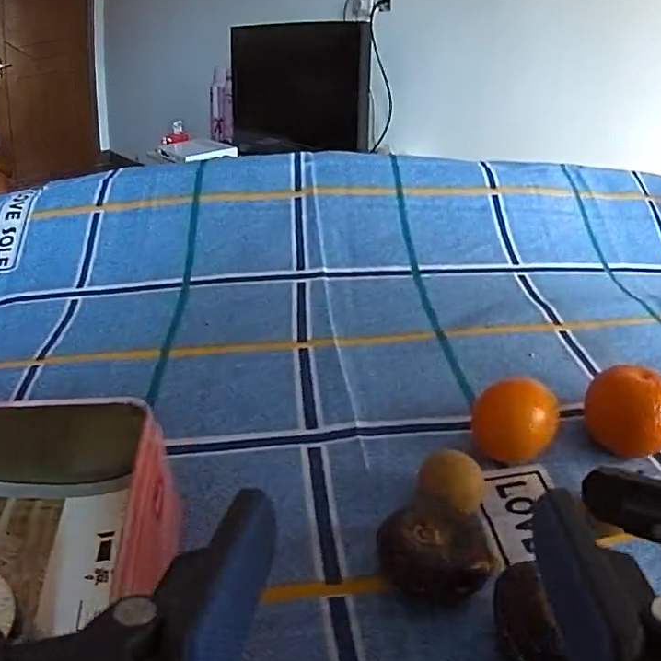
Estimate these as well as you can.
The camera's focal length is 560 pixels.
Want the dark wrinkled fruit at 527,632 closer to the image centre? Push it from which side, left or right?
right
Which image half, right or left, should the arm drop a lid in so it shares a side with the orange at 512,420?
right
